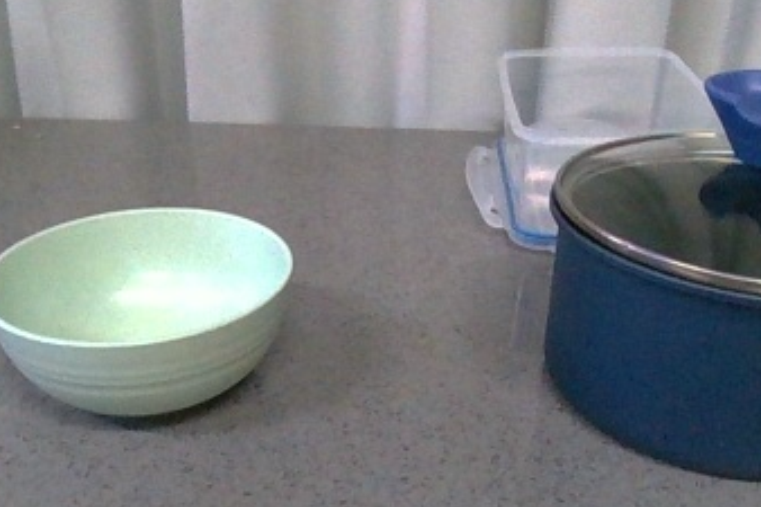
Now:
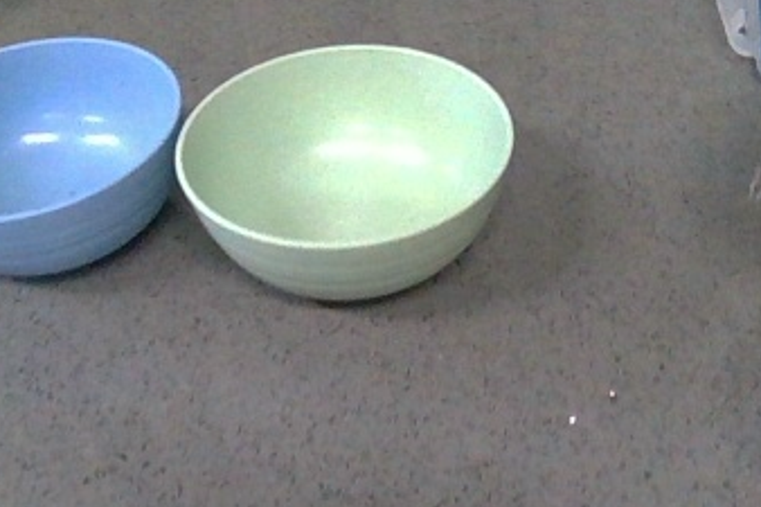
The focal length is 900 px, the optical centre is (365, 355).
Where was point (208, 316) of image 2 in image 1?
[10, 444]
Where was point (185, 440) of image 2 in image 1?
out of view
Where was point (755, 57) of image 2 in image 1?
[506, 228]
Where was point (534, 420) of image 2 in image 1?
[332, 502]
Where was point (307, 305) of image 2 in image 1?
[111, 427]
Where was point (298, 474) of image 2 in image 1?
out of view
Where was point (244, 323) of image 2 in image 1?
[47, 447]
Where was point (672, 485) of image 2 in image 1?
out of view
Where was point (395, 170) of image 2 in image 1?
[195, 317]
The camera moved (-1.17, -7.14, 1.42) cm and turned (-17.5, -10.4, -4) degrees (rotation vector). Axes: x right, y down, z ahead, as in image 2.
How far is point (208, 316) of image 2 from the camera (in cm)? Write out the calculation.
In image 1: (10, 444)
Lens distortion: small
With the camera's turn undone = (10, 444) rotated by (17.5, 10.4, 4) degrees = (188, 149)
Disparity in y = 149 − 316 = -167 px
Pixels from centre = 149 − 355 = -206 px
Depth = (focal length × move down − pixels from centre × move ahead) / disparity = (900 × (-7.14) − (-206) × 1.42) / (-167) = (-6426 − (-292.52)) / (-167) = -6133.48 / (-167) = 36.7 cm
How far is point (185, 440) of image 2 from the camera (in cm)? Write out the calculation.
In image 1: out of view, so can't triangulate
Estimated depth ≈ 32.7 cm
